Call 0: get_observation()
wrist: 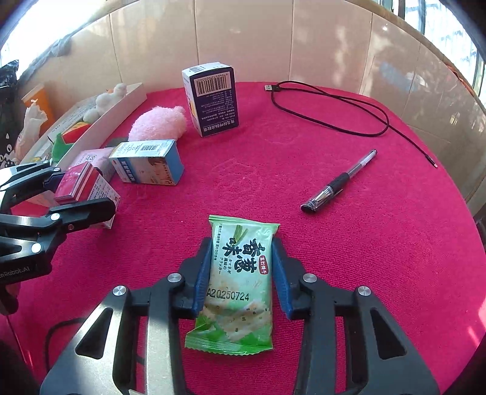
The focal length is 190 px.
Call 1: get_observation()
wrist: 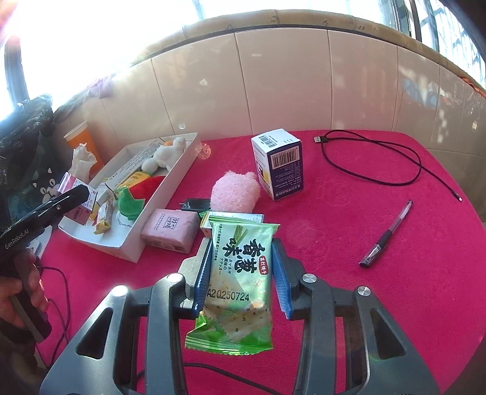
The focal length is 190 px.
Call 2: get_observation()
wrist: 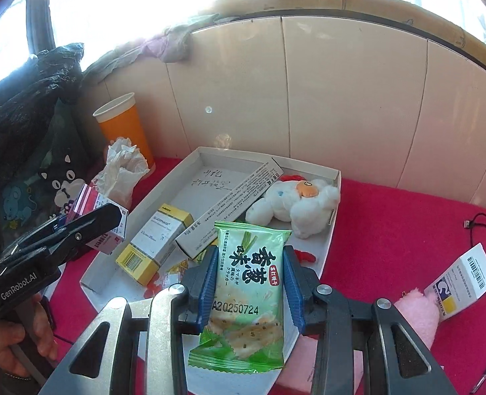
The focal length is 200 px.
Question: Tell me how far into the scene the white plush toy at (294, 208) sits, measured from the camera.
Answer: approx. 0.208 m

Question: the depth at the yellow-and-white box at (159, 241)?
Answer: approx. 0.242 m

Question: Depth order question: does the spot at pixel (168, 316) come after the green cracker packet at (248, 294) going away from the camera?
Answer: no

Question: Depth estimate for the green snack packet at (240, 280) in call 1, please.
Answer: approx. 0.100 m

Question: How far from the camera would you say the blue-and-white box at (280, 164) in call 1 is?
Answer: approx. 0.224 m

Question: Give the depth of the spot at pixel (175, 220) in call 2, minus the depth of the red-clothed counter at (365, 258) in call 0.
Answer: 0.148 m

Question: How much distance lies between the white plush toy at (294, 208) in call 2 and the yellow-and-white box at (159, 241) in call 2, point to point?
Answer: approx. 0.171 m

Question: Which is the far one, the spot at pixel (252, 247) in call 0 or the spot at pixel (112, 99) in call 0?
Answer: the spot at pixel (112, 99) in call 0

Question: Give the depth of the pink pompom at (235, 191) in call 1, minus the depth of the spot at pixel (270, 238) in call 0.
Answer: 0.111 m

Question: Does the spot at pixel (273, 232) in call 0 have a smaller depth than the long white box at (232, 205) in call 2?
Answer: yes

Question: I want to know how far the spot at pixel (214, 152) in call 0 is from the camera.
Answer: approx. 0.195 m

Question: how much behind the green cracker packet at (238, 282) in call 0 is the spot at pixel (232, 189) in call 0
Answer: approx. 0.063 m

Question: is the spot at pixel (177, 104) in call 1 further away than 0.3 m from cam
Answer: yes

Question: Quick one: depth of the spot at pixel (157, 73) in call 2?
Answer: approx. 0.291 m

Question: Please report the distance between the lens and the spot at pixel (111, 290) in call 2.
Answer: approx. 0.219 m

